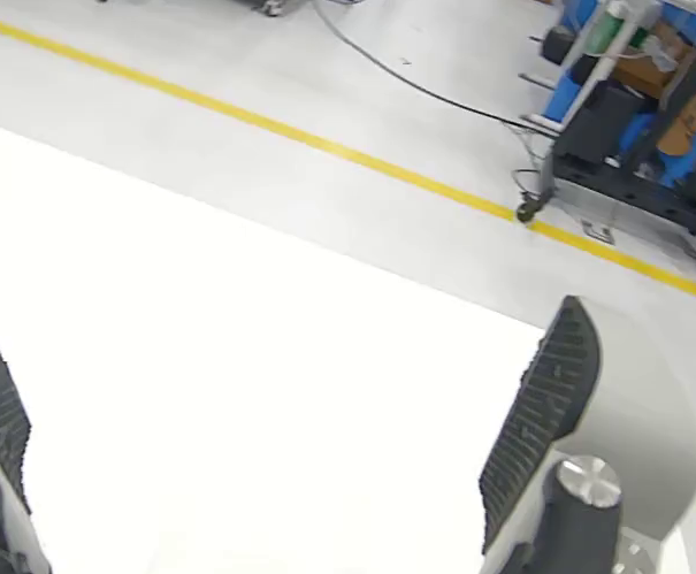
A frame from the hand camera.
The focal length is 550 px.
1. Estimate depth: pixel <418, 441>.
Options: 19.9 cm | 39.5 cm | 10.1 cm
39.5 cm
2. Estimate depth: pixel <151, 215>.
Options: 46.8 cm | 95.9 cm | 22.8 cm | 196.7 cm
46.8 cm
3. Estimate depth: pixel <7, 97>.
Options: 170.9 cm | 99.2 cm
170.9 cm
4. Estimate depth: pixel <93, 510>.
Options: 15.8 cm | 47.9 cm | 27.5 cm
27.5 cm
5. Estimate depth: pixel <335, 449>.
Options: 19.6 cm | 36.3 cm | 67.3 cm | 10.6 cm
36.3 cm
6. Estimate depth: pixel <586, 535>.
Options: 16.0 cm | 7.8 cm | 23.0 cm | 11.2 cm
7.8 cm
